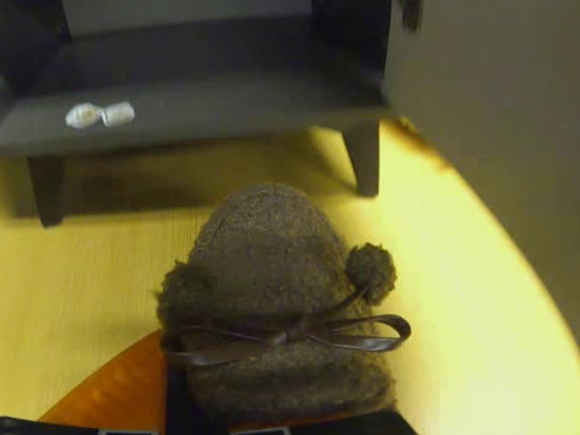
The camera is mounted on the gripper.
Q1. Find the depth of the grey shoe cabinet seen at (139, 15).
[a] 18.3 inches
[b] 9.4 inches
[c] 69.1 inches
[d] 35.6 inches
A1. [a] 18.3 inches

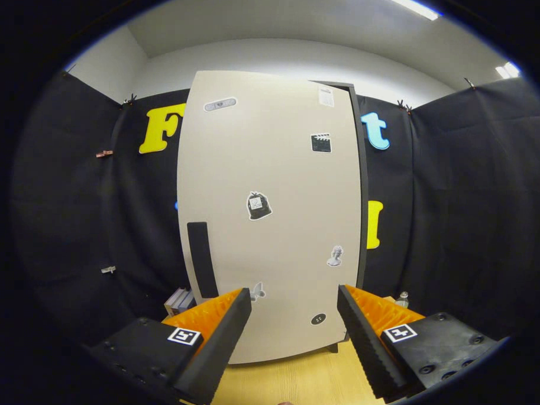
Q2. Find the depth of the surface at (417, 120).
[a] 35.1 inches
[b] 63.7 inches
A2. [a] 35.1 inches

